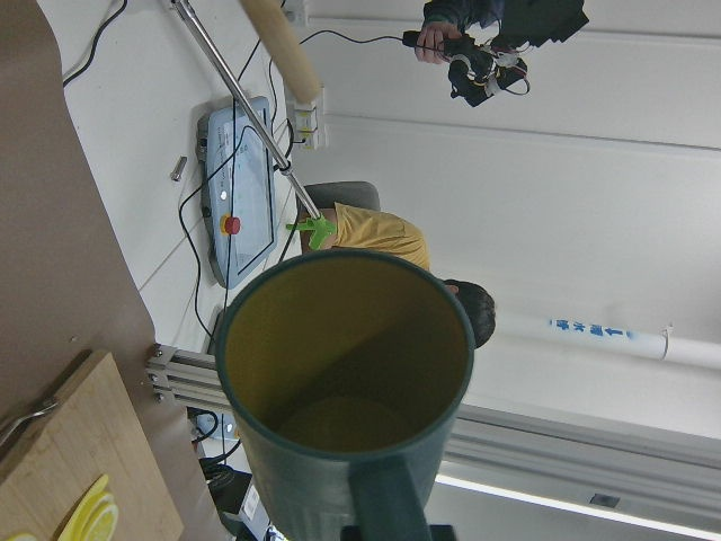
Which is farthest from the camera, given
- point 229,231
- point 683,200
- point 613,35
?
point 683,200

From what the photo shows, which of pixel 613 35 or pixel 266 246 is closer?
pixel 266 246

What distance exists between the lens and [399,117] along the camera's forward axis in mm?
2454

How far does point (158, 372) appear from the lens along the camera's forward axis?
0.55 metres

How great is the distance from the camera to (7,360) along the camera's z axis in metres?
0.39

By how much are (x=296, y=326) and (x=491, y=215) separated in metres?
2.58

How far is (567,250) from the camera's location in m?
2.68

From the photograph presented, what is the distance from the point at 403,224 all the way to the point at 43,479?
1324 millimetres

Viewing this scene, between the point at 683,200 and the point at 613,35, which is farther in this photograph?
the point at 683,200

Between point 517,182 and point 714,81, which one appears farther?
point 517,182

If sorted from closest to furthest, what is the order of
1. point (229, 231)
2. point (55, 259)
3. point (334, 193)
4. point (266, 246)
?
point (55, 259), point (229, 231), point (266, 246), point (334, 193)

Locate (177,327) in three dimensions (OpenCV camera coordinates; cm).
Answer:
(-28.5, 8.4, 81.4)

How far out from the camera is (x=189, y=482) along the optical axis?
69.4 centimetres

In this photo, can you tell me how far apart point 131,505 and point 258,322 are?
47.0 centimetres

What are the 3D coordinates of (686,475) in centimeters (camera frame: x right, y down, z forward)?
(29.5, 18.2, 47.2)

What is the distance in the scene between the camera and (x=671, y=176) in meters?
2.32

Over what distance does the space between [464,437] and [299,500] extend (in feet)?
1.26

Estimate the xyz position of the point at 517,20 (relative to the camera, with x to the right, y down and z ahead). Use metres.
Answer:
(0.253, -0.409, 0.846)

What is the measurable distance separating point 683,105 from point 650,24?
0.37 meters

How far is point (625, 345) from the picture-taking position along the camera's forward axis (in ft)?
8.24

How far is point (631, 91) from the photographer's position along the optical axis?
214.9cm

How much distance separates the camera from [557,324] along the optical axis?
2597 mm

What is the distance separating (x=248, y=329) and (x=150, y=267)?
0.60 m
